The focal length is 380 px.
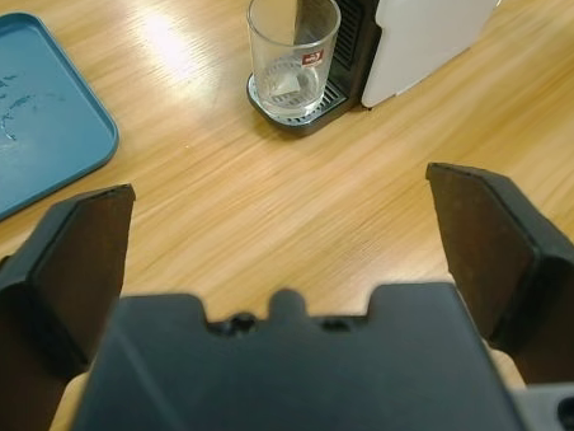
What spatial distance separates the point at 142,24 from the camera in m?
0.43

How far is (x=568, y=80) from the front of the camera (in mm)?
426

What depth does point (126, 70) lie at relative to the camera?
0.40 m

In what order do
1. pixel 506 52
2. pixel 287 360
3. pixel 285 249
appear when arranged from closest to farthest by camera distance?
pixel 287 360 → pixel 285 249 → pixel 506 52

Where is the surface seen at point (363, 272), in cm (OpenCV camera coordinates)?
(6.4, 4.8, 31.7)

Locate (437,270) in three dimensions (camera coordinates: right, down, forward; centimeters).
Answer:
(12.7, 4.6, 32.2)

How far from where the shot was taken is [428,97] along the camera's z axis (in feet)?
1.33

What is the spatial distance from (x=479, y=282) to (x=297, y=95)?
264 mm

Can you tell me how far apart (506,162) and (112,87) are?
15.90 inches

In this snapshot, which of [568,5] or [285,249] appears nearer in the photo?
[285,249]

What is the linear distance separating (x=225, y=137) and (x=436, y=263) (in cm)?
22.5

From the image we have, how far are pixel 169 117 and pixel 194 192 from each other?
0.298ft

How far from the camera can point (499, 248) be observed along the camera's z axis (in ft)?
0.28

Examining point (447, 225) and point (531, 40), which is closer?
point (447, 225)

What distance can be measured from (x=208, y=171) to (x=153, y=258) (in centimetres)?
9.5

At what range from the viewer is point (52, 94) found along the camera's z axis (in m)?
0.37

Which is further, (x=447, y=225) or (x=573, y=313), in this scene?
(x=447, y=225)

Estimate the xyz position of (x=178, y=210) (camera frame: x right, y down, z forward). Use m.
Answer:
(-0.096, -0.005, 0.332)

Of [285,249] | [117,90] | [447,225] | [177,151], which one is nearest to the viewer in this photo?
[447,225]

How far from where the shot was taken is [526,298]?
0.08m

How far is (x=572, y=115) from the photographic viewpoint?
40.4 cm

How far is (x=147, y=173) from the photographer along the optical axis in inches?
13.63

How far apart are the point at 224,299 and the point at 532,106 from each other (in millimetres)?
378
